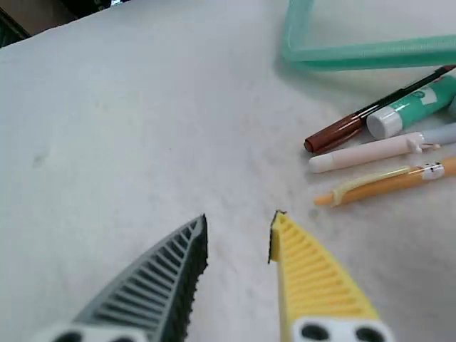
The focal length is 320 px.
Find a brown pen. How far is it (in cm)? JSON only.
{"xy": [342, 128], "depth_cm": 21.6}
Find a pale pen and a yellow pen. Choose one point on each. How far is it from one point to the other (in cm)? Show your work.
Pale pen: pixel (367, 152), depth ≈ 20.4 cm
Yellow pen: pixel (388, 182), depth ≈ 19.0 cm
Offset in the image plane ≈ 2.0 cm
Depth offset = 20.4 - 19.0 = 1.4 cm
Distance = sqrt(offset in the image plane^2 + depth offset^2) = sqrt(2.0^2 + 1.4^2) = 2.4 cm
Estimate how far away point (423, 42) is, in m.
0.198
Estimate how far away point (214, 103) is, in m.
0.277
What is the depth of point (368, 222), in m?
0.189
